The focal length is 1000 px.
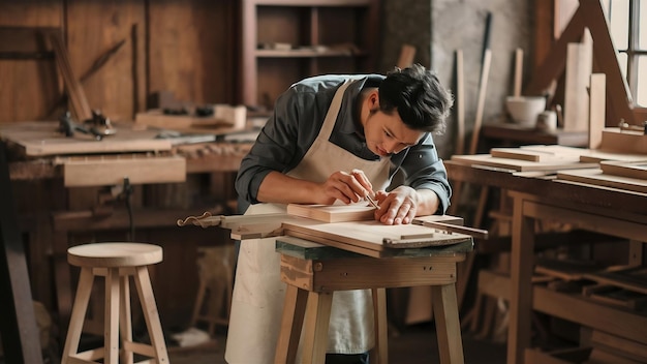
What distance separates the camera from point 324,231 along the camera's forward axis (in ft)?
9.76

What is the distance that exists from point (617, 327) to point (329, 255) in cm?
174

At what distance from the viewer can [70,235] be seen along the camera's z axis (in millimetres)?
5648

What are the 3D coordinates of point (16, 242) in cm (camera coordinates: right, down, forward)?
(-140, 27, 455)

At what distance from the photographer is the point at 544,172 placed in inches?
158

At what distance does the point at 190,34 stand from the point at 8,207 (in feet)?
6.08

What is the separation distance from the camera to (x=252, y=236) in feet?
9.96

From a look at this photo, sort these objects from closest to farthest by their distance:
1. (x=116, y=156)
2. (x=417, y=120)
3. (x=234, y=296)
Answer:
1. (x=417, y=120)
2. (x=234, y=296)
3. (x=116, y=156)

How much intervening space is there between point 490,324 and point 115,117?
249 centimetres

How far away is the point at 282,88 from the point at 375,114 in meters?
3.10

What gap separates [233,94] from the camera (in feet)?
20.0

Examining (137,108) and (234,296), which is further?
(137,108)

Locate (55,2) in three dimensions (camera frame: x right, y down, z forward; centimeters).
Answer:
(-150, -100, 561)

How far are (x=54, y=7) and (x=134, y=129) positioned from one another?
2.94ft

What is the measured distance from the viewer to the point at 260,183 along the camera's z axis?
3336mm

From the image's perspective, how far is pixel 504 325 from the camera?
5.75m

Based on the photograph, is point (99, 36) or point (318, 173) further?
point (99, 36)

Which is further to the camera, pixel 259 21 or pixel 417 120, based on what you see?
pixel 259 21

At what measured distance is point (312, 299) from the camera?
2998 millimetres

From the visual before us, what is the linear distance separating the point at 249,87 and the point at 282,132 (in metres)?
2.56

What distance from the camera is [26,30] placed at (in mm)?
5543

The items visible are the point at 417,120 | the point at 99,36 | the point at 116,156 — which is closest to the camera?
the point at 417,120

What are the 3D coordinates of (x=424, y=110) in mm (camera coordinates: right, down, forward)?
(303, -216, 3018)
